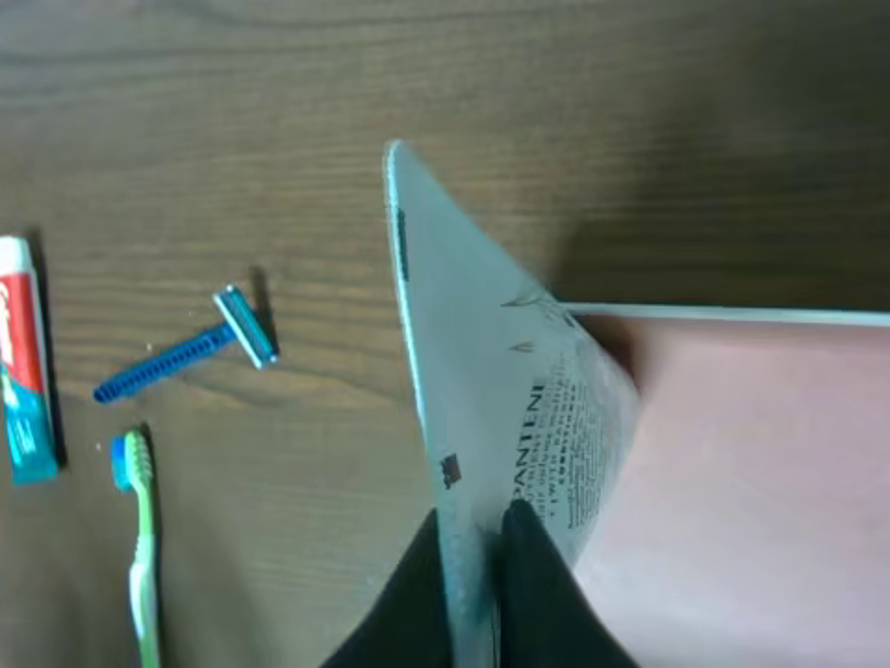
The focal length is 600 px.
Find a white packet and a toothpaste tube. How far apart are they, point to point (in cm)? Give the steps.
White packet: at (525, 392), depth ≈ 11.5 cm
Toothpaste tube: at (13, 275), depth ≈ 34.9 cm
Offset across the image ≈ 28.6 cm
Depth offset = 34.9 - 11.5 = 23.4 cm
Distance = √(offset across the image² + depth offset²) = √(28.6² + 23.4²) = 37.0 cm
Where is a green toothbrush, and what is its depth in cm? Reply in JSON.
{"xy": [128, 446], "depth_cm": 32.2}
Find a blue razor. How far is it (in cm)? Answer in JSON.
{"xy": [240, 331], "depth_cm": 30.3}
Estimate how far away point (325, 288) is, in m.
0.310
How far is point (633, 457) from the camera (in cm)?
25.8
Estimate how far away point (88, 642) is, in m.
0.327
